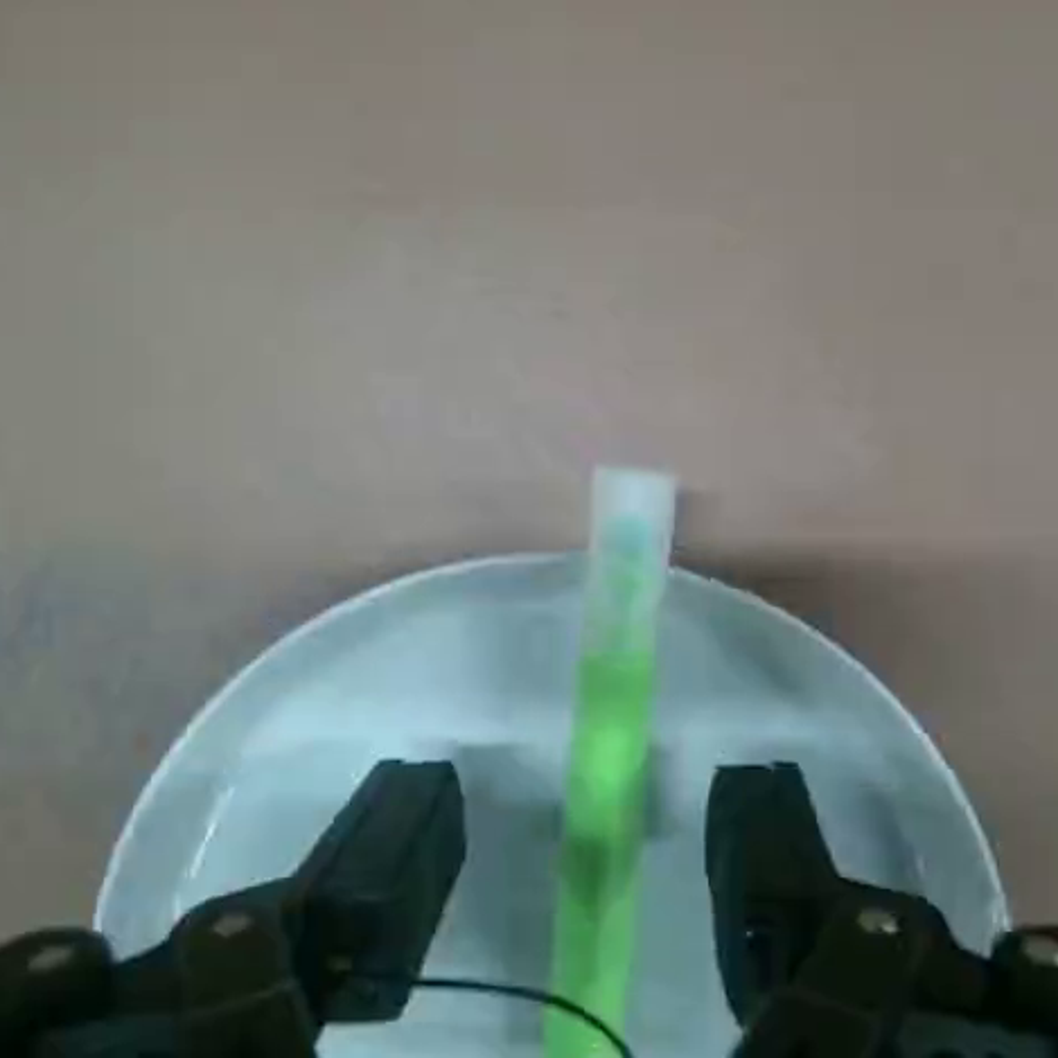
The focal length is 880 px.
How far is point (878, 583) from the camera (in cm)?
19.7
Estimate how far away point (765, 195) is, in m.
0.195
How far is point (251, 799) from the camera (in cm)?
18.3
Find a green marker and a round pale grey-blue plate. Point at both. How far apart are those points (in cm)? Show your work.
Green marker: pixel (630, 533), depth: about 17.5 cm
Round pale grey-blue plate: pixel (445, 664), depth: about 18.7 cm
Difference across the image: about 4.9 cm
Depth difference = 18.7 - 17.5 = 1.2 cm
Distance = sqrt(difference across the image^2 + depth difference^2) = sqrt(4.9^2 + 1.2^2) = 5.0 cm
